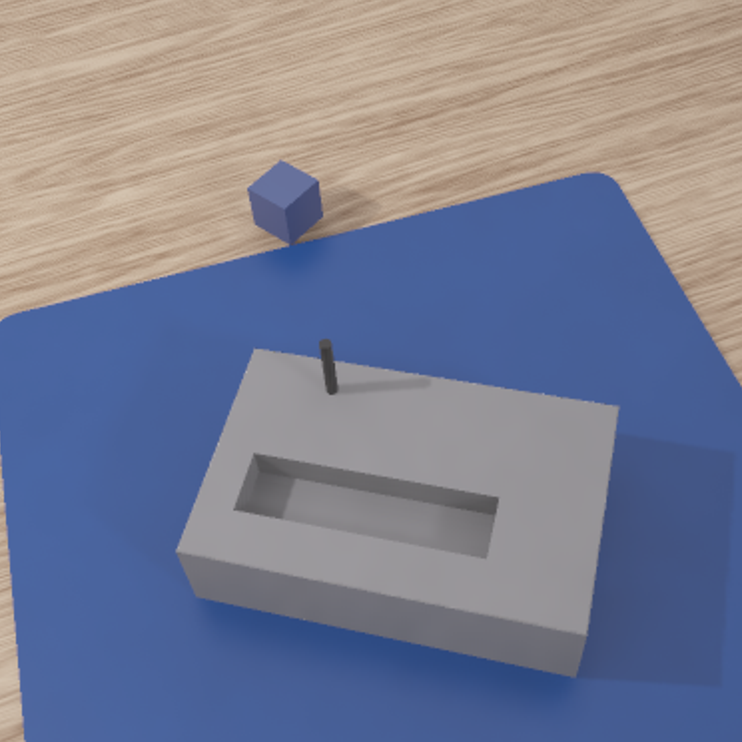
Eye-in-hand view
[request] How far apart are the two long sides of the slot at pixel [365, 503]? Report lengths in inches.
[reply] 0.9
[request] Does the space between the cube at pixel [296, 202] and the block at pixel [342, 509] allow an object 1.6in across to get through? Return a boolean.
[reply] True
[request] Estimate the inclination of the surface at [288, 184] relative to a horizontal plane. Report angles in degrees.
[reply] 0
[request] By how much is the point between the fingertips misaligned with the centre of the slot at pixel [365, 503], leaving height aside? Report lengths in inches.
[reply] 6.1
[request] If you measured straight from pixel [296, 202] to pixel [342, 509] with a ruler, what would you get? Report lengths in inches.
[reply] 6.2
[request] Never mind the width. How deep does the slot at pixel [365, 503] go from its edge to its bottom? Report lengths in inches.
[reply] 0.5
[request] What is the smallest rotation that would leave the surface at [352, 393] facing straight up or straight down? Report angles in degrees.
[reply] 0
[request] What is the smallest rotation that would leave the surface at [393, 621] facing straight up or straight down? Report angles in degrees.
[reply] 90
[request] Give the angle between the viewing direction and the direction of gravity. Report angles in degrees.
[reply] 37
